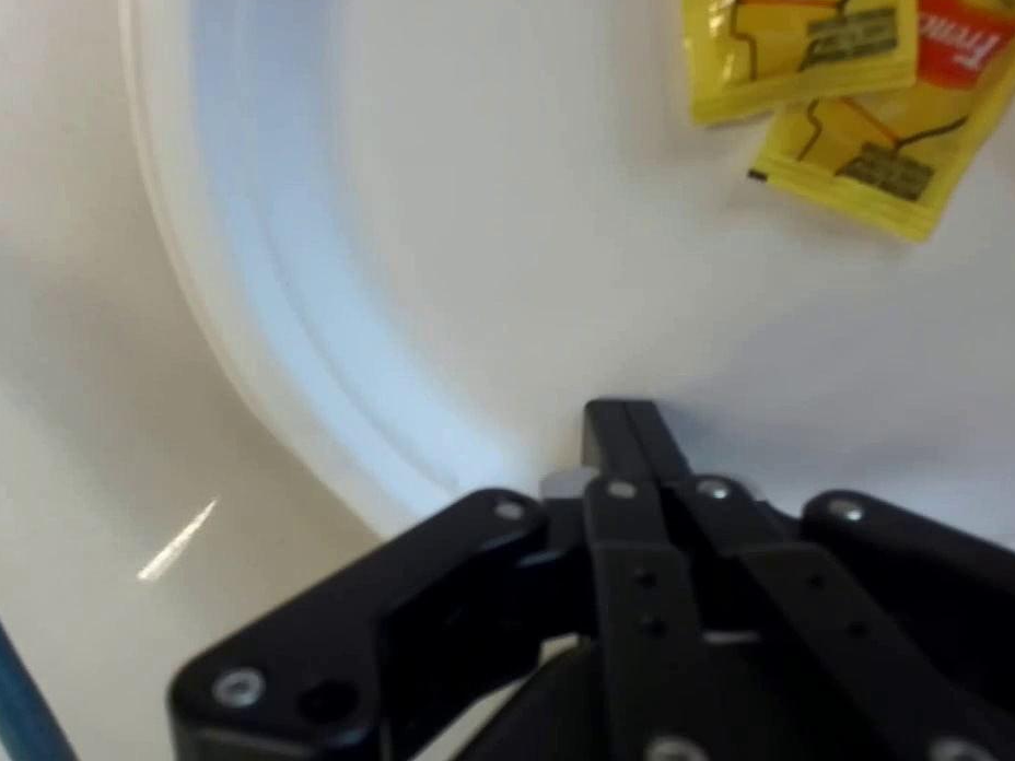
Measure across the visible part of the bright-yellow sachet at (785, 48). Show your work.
True size ≈ 3.7 cm
Endpoints: (687, 48), (914, 48)
Size in the image = 914 - 687 = 227 px
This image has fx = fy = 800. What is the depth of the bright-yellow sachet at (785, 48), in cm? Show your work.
Depth = focal length · true size / size in the image = 800 · 3.7 / 227 = 13.0 cm
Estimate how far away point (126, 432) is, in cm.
17.9
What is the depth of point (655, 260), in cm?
15.8
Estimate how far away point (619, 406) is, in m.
0.162
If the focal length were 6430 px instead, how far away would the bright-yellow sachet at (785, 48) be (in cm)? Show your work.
Depth = focal length · true size / size in the image = 6430 · 3.7 / 227 = 104.8 cm
